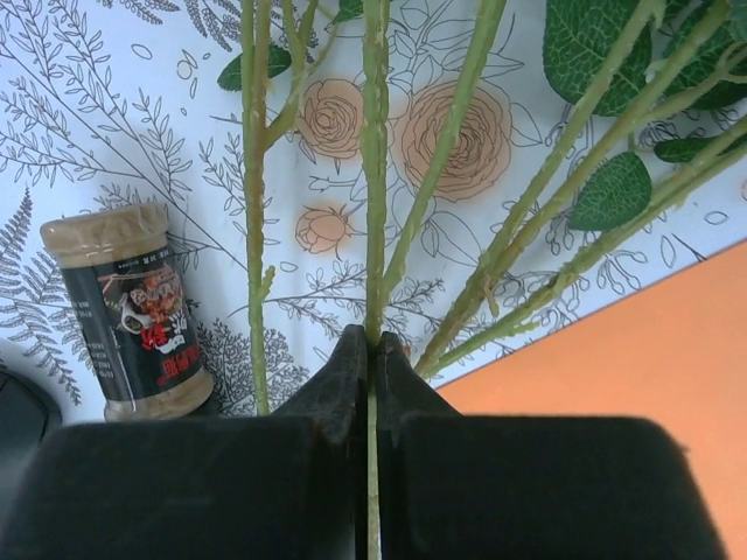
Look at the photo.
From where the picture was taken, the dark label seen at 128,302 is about 16 centimetres away.
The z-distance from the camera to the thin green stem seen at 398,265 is 17 centimetres.
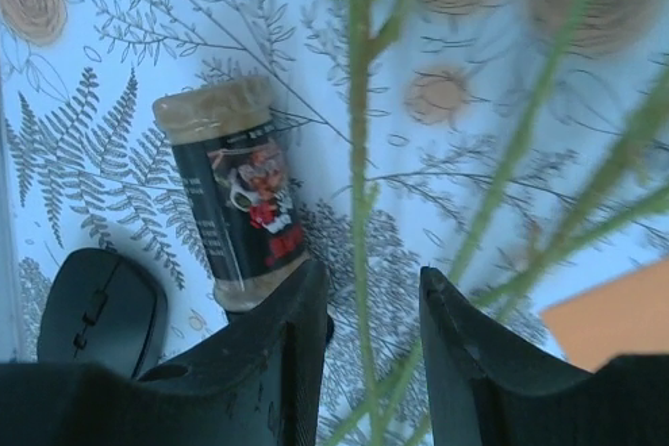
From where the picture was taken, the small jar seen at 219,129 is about 17 centimetres away.
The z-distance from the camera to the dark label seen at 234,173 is 18 centimetres.
